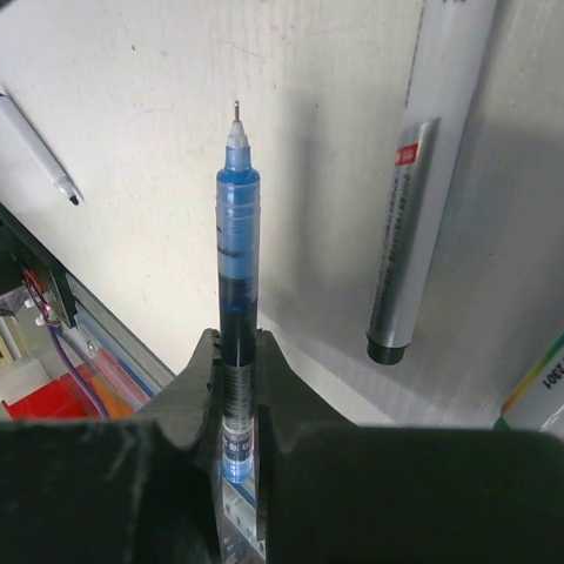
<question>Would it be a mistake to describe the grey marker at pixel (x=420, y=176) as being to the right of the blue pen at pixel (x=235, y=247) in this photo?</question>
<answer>no</answer>
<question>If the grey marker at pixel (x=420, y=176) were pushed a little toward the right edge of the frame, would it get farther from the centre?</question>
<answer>yes</answer>
